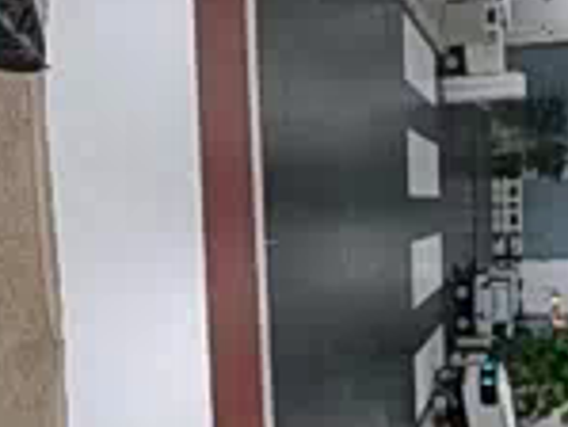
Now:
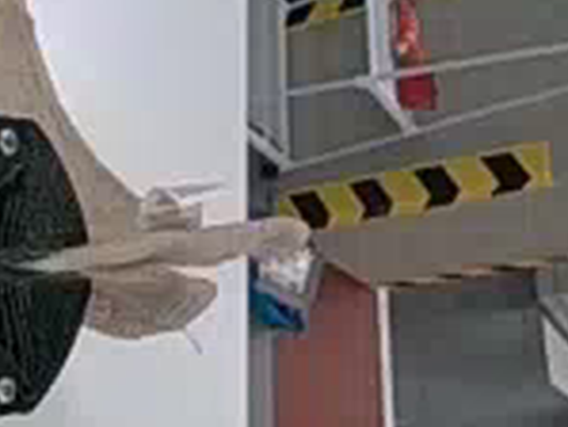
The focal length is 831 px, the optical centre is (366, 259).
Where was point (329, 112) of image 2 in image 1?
out of view
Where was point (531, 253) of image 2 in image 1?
out of view
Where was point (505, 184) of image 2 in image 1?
out of view
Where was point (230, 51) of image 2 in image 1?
out of view
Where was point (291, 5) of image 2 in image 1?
out of view
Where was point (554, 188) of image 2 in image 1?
out of view
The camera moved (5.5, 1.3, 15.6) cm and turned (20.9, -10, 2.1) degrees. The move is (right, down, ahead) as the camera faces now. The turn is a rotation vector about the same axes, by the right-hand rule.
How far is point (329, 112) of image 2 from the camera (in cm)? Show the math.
Same point in image 1: out of view, so can't triangulate
Depth ~ 238.4 cm
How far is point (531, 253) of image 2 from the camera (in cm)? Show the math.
Same point in image 1: out of view, so can't triangulate
Depth ~ 271.8 cm
